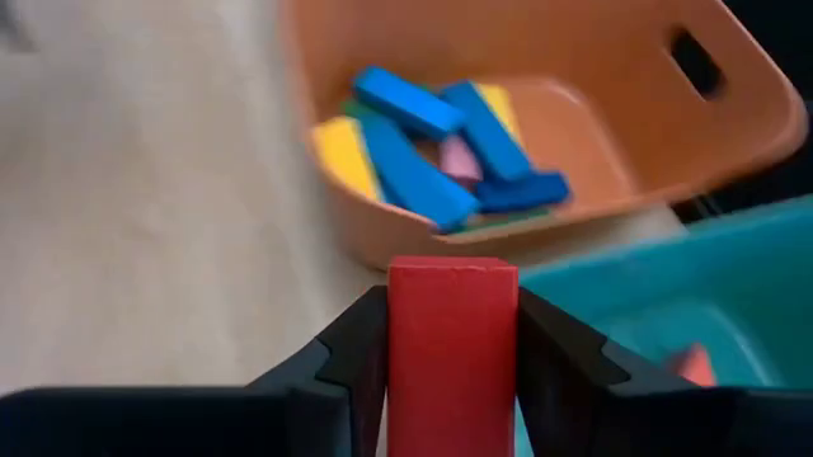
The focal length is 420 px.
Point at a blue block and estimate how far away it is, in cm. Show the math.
Location: (410, 105)
Opposite edges: (356, 79), (456, 129)
Apparent span = √((456 - 356)² + (129 - 79)²) = 112 px
True span ≈ 7.9 cm
Distance = focal length · true span / apparent span = 420 · 7.9 / 112 = 29.6 cm
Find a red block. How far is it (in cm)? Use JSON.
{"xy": [452, 292], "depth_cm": 9.0}
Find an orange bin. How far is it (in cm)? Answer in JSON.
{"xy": [648, 137], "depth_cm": 31.8}
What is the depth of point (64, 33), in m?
0.323
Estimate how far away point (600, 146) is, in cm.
34.8
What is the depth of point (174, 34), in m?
0.339
